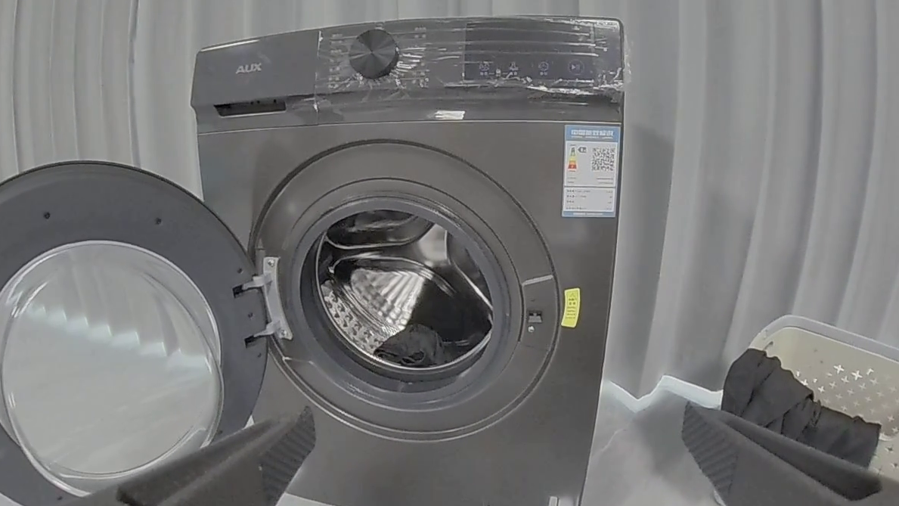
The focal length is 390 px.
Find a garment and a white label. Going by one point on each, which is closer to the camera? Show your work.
Garment: at (760, 392), depth ≈ 50.8 cm
White label: at (593, 146), depth ≈ 45.3 cm
Comparison: 45.3 < 50.8
Closer to the camera: white label
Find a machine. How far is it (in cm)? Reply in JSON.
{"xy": [392, 255], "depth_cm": 83.5}
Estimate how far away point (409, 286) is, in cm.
84.9
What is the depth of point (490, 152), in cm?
46.3
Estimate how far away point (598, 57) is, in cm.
42.6
